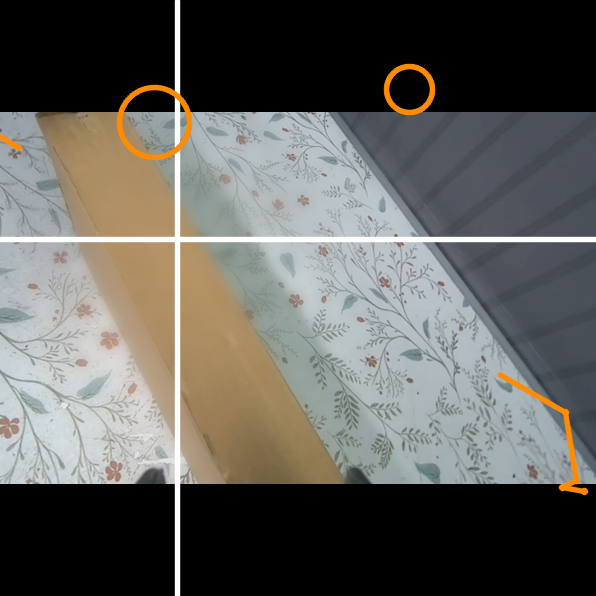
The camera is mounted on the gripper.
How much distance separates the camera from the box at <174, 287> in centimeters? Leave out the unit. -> 17.4
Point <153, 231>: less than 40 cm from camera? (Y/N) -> Y
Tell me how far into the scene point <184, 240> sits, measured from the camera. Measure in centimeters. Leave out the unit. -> 18.8
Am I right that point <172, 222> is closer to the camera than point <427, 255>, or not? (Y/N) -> Y
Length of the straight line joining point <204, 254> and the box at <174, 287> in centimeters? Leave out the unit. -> 2.6
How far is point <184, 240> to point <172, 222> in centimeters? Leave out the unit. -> 1.3
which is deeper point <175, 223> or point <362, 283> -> point <362, 283>
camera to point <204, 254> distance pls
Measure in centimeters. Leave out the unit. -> 18.9
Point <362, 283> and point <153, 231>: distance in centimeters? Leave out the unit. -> 31.4
